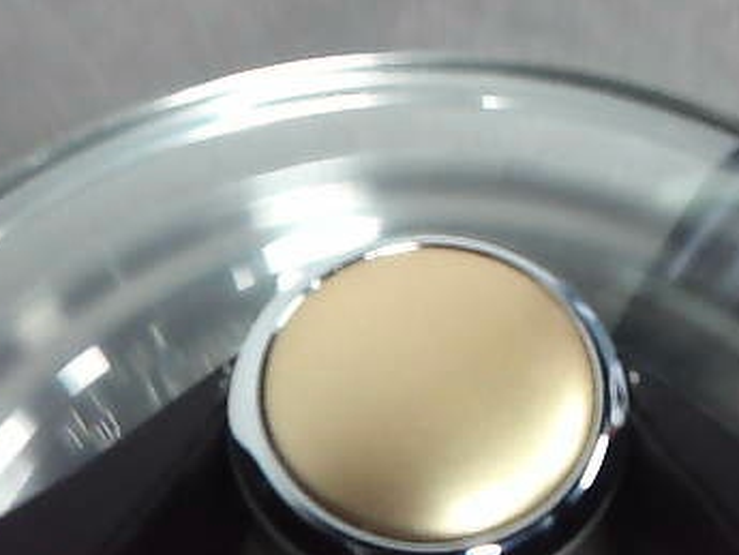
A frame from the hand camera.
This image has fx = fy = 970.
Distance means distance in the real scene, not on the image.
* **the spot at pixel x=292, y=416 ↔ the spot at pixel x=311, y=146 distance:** 10.0 cm
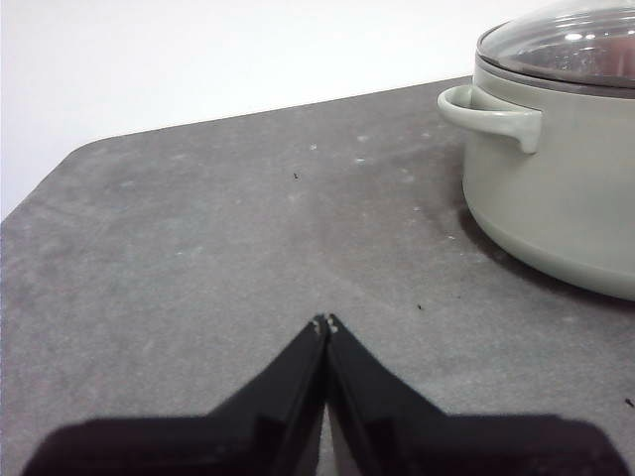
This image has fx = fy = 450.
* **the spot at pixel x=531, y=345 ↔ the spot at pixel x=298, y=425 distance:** 23.0 cm
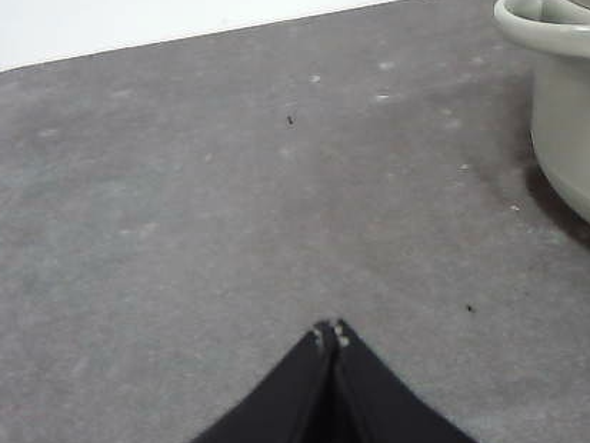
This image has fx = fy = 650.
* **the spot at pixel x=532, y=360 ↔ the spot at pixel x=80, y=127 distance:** 44.7 cm
